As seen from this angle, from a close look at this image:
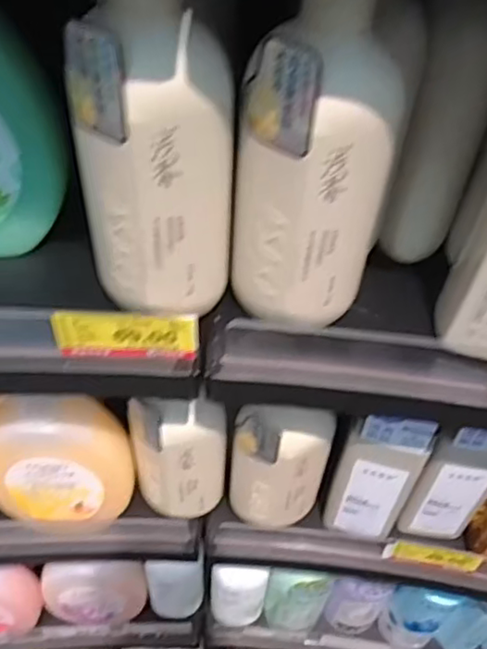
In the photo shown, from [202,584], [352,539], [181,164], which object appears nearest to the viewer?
[181,164]

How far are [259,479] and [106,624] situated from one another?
461mm

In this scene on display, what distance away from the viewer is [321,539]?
67.3cm

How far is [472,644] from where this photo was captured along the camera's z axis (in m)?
0.902

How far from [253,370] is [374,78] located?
20.1 centimetres

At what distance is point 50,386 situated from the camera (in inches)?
21.65

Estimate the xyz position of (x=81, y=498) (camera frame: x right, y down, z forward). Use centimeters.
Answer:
(-15.8, 17.1, 63.2)

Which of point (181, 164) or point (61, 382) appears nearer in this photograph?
point (181, 164)

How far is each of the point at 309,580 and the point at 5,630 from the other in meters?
0.433

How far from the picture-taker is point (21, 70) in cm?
45.2

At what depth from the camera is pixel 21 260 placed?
1.719 feet

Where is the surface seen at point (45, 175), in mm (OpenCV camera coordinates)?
(-140, -105, 485)

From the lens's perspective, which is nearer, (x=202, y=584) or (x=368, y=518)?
(x=368, y=518)

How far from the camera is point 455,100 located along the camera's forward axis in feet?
1.436

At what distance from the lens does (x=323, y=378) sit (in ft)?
1.515

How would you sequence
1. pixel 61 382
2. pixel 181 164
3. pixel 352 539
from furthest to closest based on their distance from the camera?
pixel 352 539 > pixel 61 382 > pixel 181 164

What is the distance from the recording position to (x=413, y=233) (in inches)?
19.99

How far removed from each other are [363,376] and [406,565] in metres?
0.312

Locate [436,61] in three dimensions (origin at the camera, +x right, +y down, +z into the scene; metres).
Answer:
(0.120, -0.162, 0.420)

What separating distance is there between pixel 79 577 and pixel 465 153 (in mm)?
672

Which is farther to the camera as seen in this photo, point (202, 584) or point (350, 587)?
point (202, 584)

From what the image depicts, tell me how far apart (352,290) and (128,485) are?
333 mm

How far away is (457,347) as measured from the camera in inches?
18.09
